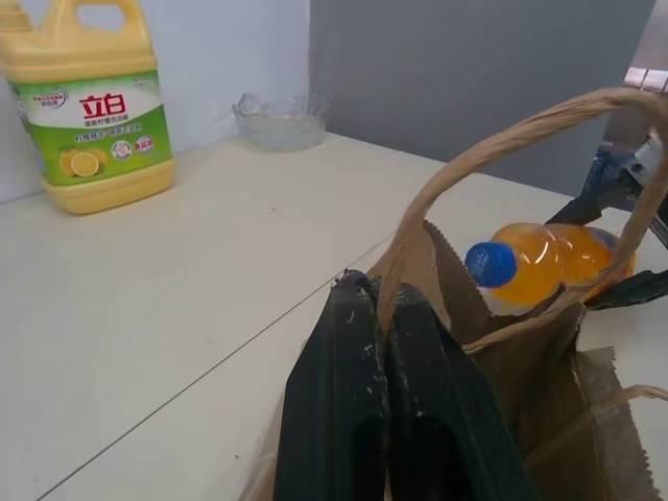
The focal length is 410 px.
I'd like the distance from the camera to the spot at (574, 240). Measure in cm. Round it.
26

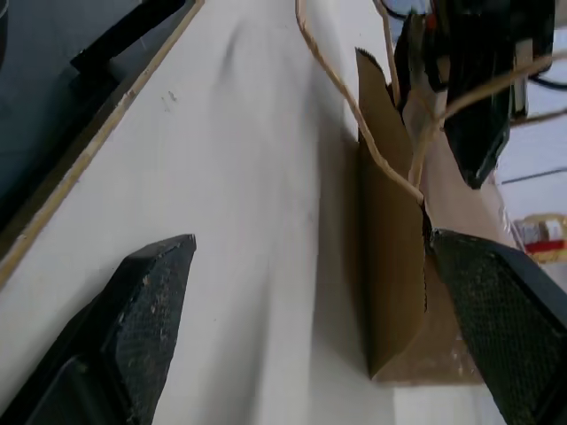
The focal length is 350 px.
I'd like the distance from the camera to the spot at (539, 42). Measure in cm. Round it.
16

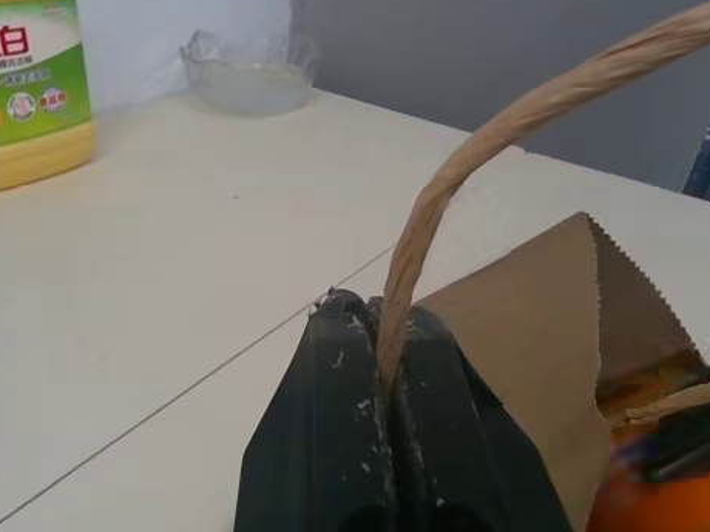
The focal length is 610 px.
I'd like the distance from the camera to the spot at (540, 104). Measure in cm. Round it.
7

